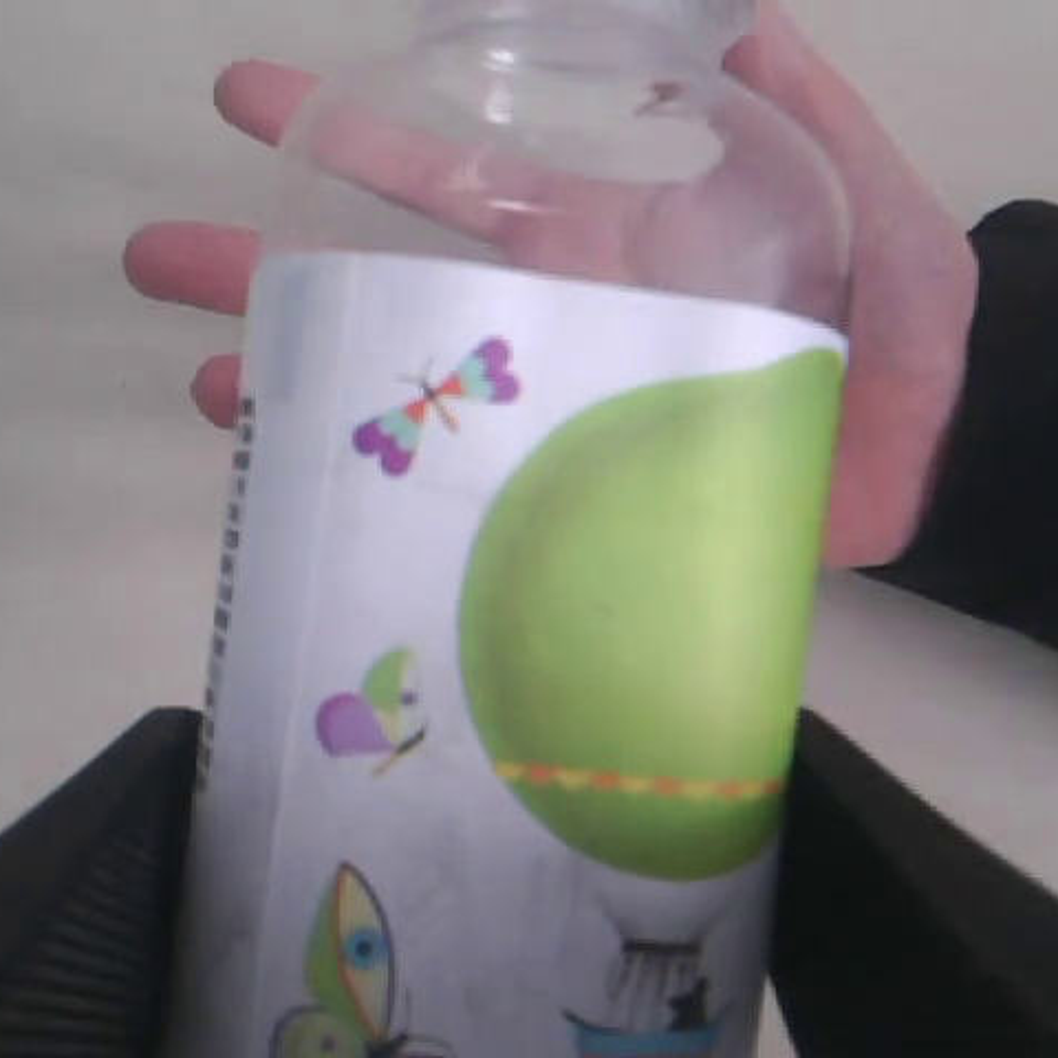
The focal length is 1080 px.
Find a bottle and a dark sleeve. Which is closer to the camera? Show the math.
Bottle: at (545, 351), depth ≈ 8.5 cm
Dark sleeve: at (1048, 538), depth ≈ 20.6 cm
Comparison: 8.5 < 20.6
Closer to the camera: bottle
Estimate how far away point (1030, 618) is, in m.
0.225
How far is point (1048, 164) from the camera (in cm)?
30.0
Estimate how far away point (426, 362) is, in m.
0.086
